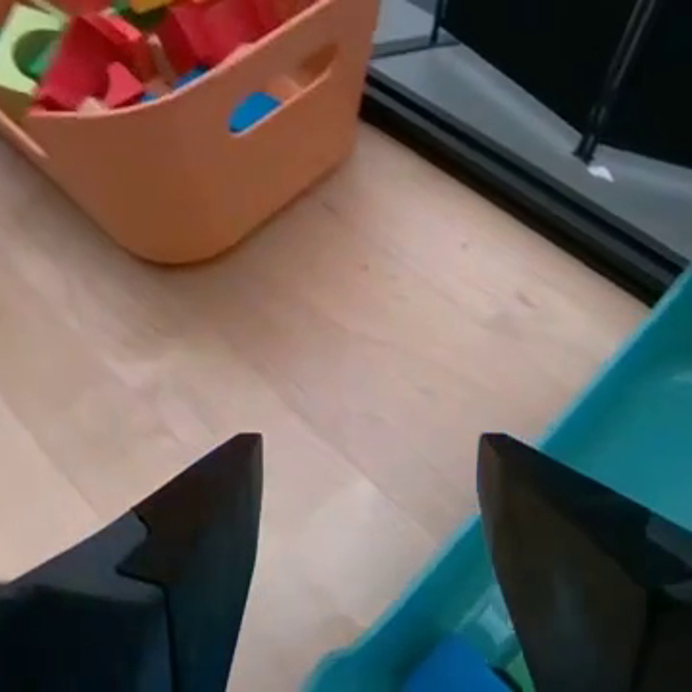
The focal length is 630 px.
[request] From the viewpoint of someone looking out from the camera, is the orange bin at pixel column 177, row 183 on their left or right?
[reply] left
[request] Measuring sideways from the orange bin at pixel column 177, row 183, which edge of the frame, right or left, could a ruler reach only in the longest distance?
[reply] right
